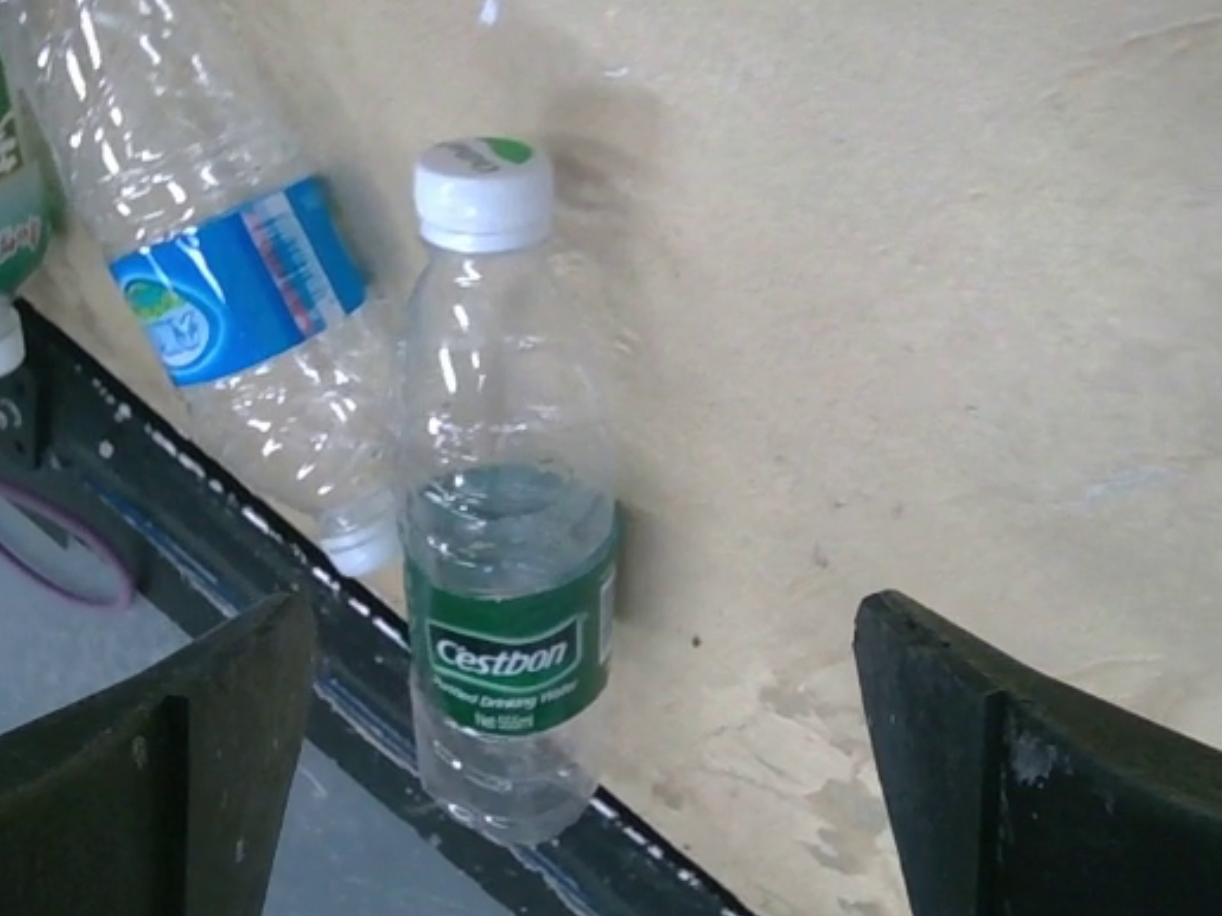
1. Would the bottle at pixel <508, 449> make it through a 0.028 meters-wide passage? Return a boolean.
false
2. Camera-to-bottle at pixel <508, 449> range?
0.263 meters
